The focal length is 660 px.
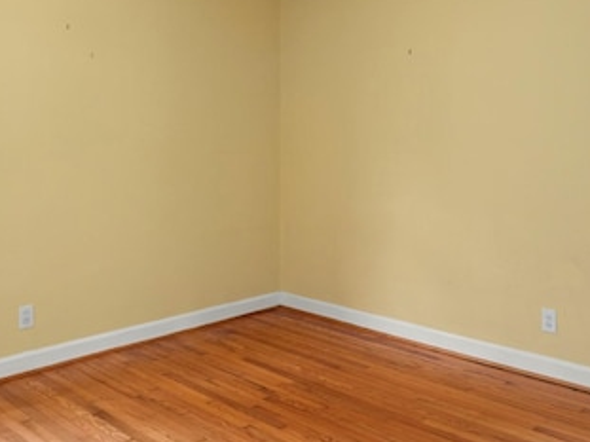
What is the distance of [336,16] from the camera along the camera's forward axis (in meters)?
4.76

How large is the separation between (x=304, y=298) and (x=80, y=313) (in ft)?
5.74

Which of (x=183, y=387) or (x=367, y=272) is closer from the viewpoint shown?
(x=183, y=387)

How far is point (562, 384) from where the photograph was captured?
3710mm

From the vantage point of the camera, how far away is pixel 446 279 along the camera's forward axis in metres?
4.26

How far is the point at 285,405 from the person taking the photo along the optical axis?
3.46 m

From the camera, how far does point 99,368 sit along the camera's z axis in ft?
13.0

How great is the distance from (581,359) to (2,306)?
3.28 metres

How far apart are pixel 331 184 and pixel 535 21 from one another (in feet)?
6.07

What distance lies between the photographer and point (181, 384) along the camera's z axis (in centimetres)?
374

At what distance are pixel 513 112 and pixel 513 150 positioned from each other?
223mm

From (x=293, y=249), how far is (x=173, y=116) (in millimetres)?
1450

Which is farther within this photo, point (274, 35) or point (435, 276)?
point (274, 35)

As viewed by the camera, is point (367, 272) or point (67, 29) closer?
point (67, 29)

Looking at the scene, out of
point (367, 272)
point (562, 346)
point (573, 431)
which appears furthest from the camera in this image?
point (367, 272)

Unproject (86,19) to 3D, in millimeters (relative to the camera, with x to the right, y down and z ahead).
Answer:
(-1283, -1239, 4017)

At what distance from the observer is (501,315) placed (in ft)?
13.1

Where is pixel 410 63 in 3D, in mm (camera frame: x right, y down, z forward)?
(768, -1048, 4341)

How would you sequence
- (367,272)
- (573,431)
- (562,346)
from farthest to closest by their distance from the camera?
1. (367,272)
2. (562,346)
3. (573,431)

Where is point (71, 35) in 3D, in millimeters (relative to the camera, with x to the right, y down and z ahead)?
(-1356, -1129, 3960)

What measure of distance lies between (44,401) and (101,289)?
0.90 m

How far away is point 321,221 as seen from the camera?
16.5ft

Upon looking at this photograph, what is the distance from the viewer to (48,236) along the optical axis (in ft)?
13.1
